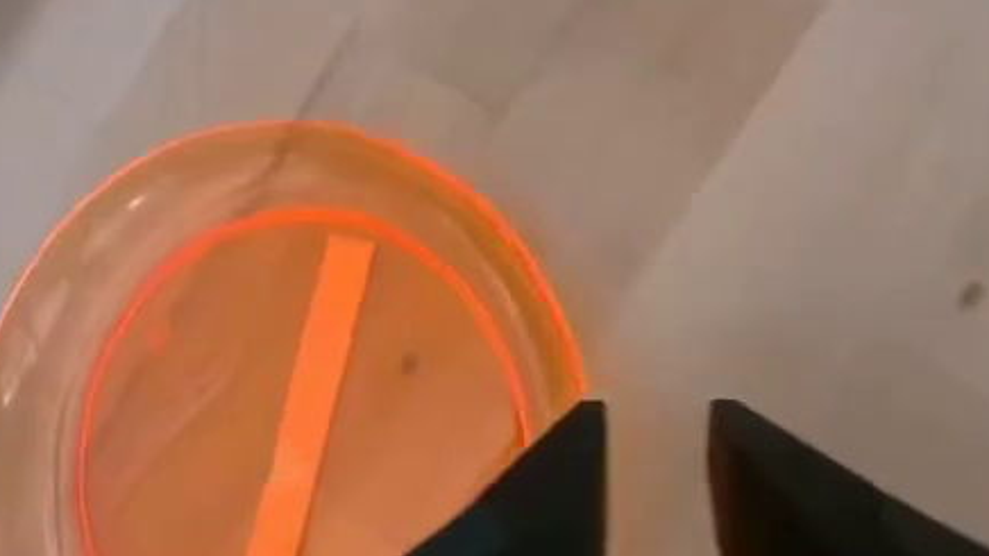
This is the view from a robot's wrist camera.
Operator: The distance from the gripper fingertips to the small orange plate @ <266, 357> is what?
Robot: 10 cm away.
